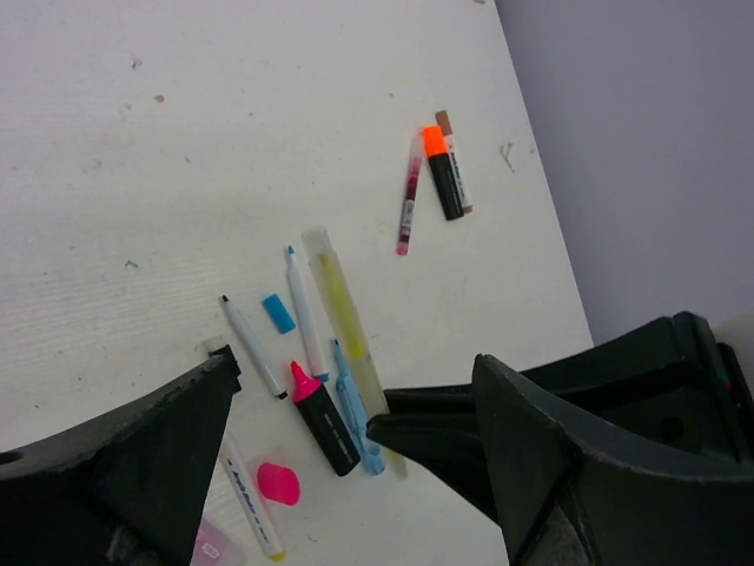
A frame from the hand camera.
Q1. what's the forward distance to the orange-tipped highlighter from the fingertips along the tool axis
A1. 13.6 in.

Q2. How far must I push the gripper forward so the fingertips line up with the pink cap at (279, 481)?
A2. 1.0 in.

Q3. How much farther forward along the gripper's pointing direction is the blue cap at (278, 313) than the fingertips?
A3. 5.5 in.

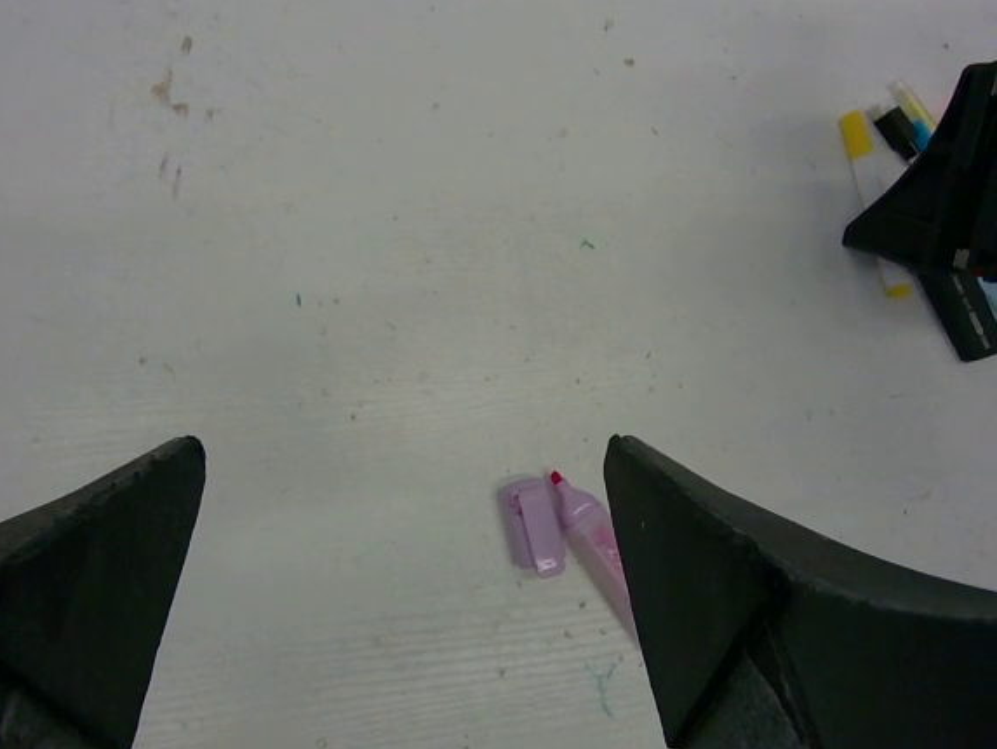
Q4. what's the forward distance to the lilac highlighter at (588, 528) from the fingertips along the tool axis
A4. 2.7 in.

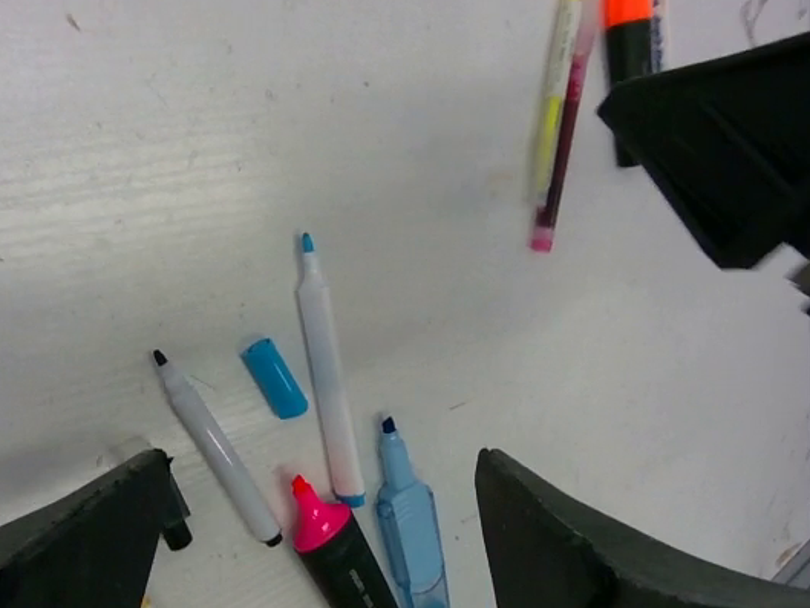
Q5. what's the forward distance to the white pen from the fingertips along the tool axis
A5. 2.8 in.

